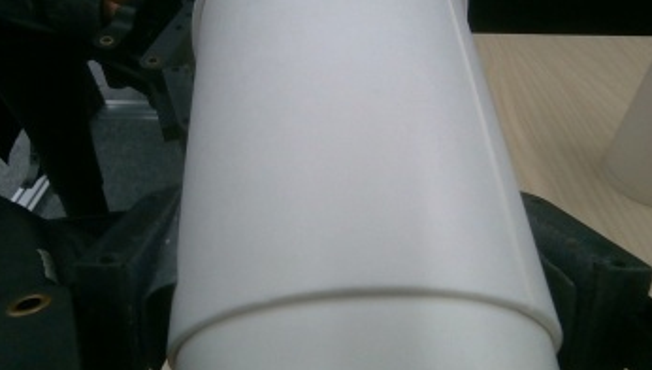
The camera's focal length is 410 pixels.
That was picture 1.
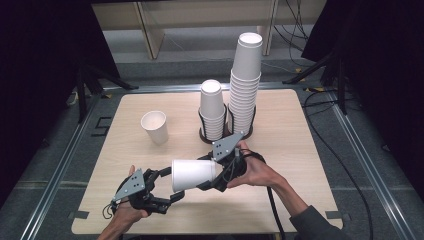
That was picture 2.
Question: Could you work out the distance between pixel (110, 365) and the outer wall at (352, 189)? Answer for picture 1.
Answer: 48 mm.

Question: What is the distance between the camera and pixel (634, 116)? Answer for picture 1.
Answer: 284 mm.

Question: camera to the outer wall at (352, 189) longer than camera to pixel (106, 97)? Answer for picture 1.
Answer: No.

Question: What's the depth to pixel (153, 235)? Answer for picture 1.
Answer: 70 mm.

